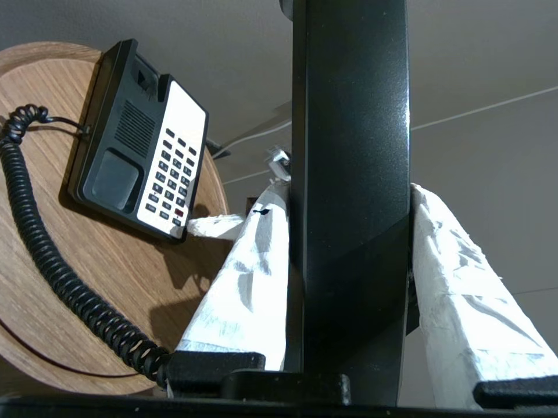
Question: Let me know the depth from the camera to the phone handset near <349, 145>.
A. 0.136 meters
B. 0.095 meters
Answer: B

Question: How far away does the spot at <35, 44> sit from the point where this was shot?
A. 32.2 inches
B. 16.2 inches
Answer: B

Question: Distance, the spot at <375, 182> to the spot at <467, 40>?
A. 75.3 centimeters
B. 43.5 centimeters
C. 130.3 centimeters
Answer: A

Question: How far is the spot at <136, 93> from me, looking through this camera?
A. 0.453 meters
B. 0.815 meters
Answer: A

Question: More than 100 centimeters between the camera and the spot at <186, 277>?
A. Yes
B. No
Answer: B

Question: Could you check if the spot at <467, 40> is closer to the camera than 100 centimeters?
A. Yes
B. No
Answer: A

